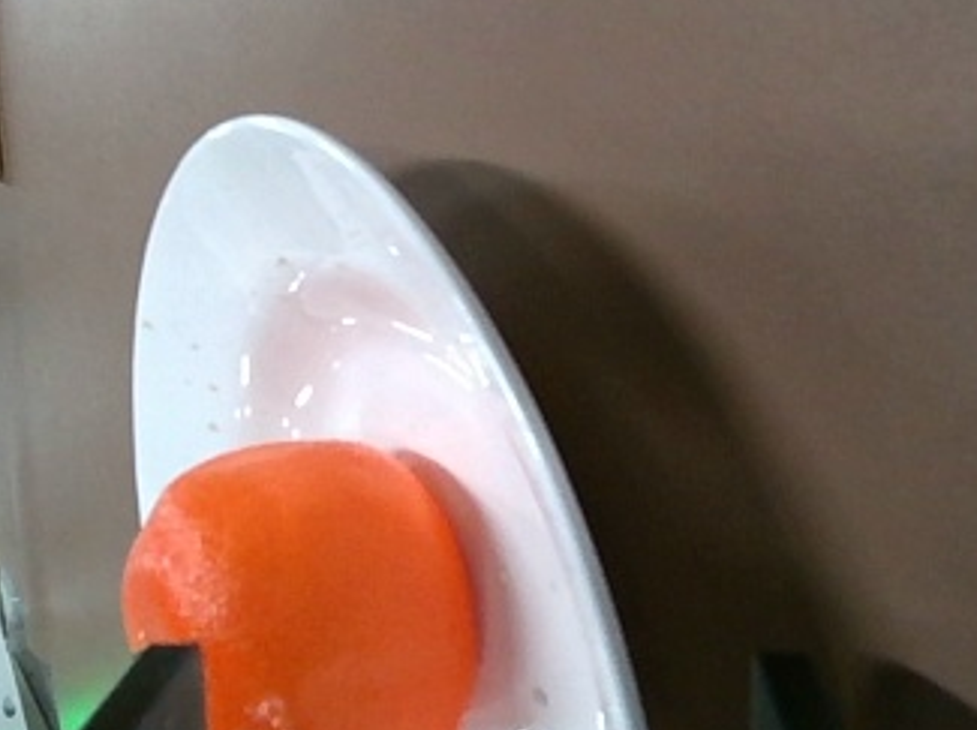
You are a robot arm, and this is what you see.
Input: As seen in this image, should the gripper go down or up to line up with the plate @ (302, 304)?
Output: Up
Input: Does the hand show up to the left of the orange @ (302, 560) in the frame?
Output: No
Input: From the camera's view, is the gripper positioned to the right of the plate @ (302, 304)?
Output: Yes
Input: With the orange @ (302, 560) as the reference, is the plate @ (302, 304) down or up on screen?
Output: Up
